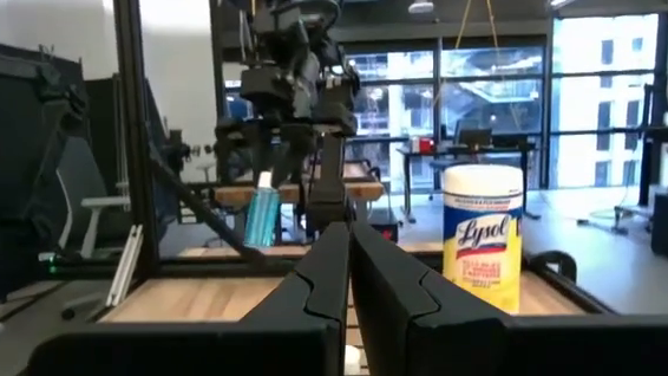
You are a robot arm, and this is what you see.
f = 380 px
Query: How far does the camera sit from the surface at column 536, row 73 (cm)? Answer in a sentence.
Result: The camera is separated from the surface at column 536, row 73 by 446.1 cm.
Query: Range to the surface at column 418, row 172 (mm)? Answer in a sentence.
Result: The camera is separated from the surface at column 418, row 172 by 4523 mm.
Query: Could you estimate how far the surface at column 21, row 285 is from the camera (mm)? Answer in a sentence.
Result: The camera sees the surface at column 21, row 285 at a depth of 2641 mm.
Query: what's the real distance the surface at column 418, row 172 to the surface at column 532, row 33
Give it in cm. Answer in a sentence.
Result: distance from the surface at column 418, row 172 to the surface at column 532, row 33 is roughly 201.7 cm
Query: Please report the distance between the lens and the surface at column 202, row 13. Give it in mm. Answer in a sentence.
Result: From the viewpoint of this photo, the surface at column 202, row 13 is 3454 mm away.
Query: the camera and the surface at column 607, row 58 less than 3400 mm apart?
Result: No.
